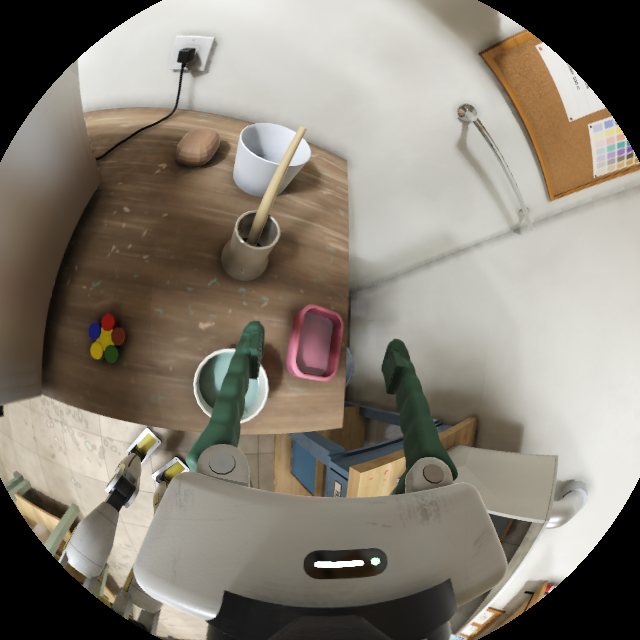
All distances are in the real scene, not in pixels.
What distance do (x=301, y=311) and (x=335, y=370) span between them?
94 millimetres

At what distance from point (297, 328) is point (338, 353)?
0.228ft

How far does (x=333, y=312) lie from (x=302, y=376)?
10.0 cm

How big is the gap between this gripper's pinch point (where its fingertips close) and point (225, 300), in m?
0.163

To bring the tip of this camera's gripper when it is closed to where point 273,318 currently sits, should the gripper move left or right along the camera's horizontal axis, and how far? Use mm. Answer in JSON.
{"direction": "left", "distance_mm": 69}

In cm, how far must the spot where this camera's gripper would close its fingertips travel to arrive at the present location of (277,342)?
13.0

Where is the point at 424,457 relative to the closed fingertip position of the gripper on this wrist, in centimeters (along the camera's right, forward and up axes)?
(4.0, -10.5, -3.5)

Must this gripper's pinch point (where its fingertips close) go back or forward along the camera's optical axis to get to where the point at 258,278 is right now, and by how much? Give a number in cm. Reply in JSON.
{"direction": "forward", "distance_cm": 11.4}

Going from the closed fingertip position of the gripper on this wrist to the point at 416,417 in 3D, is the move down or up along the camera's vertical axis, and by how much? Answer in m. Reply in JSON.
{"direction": "down", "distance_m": 0.026}

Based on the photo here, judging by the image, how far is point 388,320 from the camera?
44.63 inches

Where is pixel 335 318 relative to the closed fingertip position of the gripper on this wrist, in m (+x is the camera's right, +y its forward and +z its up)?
(0.018, 0.139, 0.026)

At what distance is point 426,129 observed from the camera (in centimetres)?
30.7

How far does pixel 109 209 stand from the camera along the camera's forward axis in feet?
0.587

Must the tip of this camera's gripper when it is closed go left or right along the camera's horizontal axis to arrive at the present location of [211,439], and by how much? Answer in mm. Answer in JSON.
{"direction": "left", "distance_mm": 46}

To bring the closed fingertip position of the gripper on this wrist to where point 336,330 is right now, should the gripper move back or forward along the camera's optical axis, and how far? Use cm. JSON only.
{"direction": "forward", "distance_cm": 14.1}

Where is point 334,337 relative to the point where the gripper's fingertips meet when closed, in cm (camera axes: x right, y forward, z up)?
(1.7, 14.0, -0.2)

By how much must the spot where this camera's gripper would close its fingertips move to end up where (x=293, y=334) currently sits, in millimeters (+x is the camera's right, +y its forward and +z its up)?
(-40, 109, 4)

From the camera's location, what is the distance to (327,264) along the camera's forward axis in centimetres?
35.2

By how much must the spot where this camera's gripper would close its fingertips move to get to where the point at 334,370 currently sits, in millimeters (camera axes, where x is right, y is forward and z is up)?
(16, 117, -46)

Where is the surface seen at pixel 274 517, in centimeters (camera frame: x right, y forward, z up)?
(-1.1, 3.6, -4.8)
